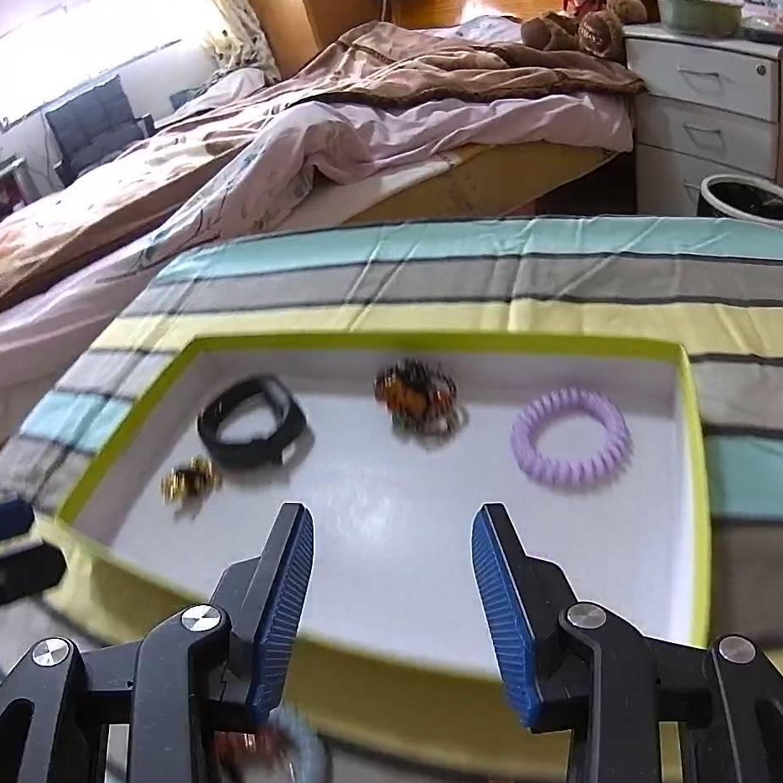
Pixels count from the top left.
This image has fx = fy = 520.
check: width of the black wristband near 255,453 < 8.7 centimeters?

yes

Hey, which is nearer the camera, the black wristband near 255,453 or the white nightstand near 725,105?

black wristband

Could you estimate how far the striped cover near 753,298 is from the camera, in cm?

25.7

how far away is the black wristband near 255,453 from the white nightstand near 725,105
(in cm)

118.1

